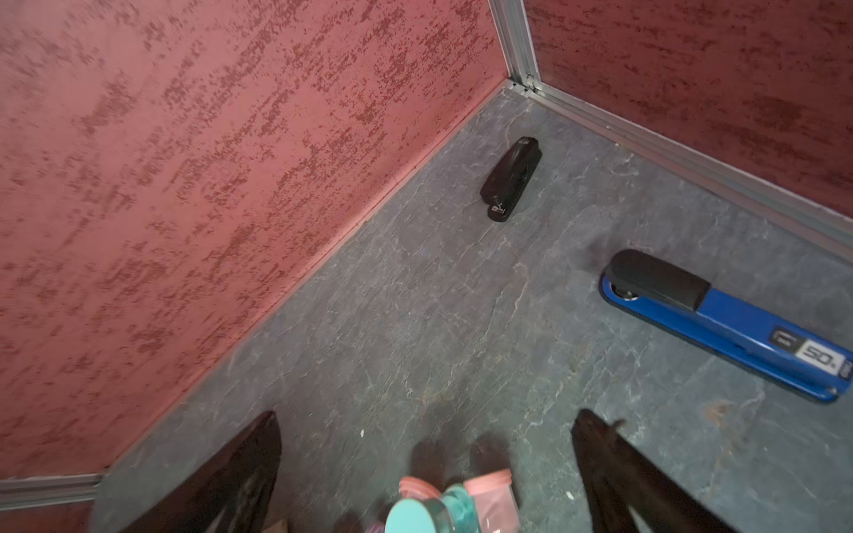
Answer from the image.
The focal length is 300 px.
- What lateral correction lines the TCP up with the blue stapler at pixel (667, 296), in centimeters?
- 18.7 centimeters right.
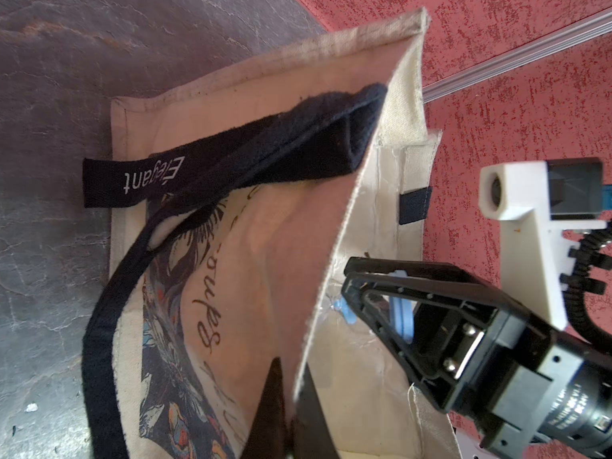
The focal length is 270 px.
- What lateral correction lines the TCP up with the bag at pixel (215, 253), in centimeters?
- 3.6 centimeters left.
